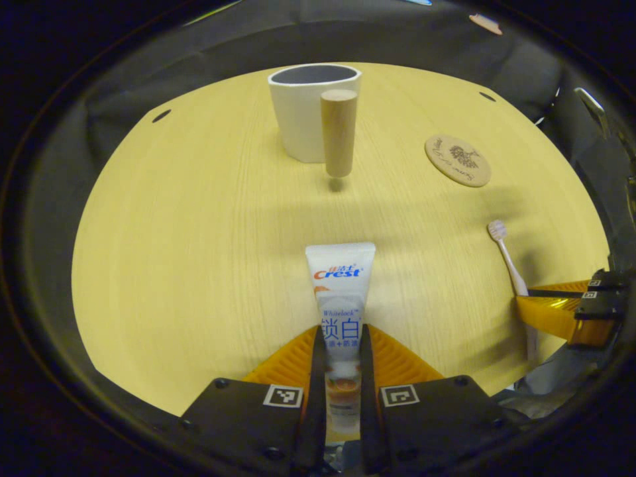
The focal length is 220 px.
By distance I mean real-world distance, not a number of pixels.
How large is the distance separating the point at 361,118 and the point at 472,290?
0.916ft

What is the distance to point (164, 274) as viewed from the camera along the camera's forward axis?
0.581ft

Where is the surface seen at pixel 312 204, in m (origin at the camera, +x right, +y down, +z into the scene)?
(-0.006, -0.036, 0.196)

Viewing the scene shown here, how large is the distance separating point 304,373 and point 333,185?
0.597ft

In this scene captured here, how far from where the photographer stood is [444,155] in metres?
0.208

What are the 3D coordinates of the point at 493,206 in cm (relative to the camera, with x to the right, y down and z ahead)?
(20.3, -4.6, 18.2)

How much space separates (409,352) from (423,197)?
16.4 centimetres

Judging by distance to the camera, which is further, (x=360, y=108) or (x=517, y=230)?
(x=360, y=108)

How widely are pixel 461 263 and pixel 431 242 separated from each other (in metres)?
0.038

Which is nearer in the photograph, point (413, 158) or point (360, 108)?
point (413, 158)

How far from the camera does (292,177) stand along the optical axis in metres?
0.211

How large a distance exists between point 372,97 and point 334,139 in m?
0.253

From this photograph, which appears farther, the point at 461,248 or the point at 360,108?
the point at 360,108

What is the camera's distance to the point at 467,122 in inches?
9.77

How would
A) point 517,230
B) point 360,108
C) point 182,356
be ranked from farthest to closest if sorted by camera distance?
1. point 360,108
2. point 517,230
3. point 182,356

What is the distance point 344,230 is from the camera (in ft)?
0.597

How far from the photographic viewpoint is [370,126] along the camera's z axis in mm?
240

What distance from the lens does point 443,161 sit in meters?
0.204

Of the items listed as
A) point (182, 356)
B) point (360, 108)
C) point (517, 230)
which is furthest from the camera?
point (360, 108)

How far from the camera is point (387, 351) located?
10.5 cm

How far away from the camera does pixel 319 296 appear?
12.9 cm

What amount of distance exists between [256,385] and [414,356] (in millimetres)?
85

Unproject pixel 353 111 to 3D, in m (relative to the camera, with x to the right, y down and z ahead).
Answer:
(0.020, -0.095, 0.115)
